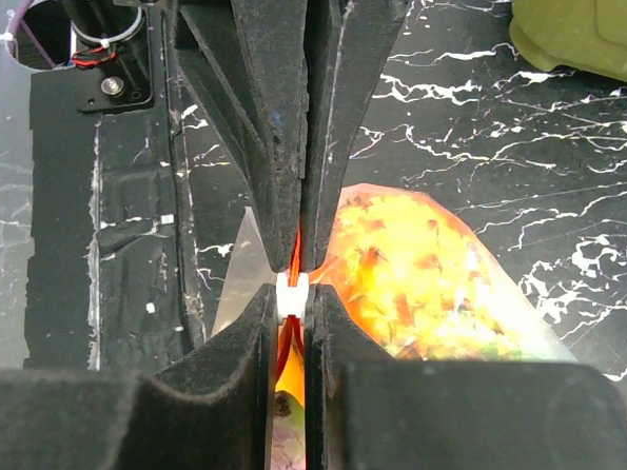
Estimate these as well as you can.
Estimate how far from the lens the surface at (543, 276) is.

~37.0 centimetres

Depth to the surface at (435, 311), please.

~16.8 centimetres

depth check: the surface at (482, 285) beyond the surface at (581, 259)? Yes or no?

No

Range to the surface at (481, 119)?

~42.5 centimetres

